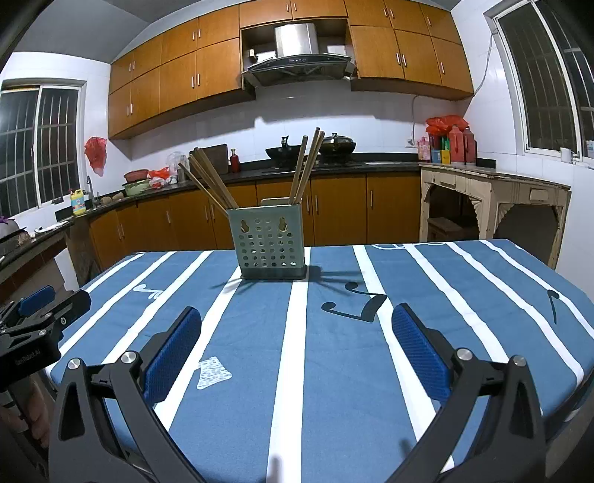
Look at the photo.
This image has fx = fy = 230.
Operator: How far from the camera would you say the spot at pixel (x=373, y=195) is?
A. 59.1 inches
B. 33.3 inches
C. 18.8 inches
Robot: A.
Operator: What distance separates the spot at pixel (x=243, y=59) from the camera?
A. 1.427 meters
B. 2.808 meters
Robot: A.
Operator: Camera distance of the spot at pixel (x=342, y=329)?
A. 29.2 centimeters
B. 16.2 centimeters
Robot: A.
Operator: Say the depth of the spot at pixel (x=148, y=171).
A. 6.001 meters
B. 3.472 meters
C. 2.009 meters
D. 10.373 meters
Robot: C.
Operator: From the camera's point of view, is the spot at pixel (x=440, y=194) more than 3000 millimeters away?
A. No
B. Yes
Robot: A.
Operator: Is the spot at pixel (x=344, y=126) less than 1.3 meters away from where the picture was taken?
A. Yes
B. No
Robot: B.
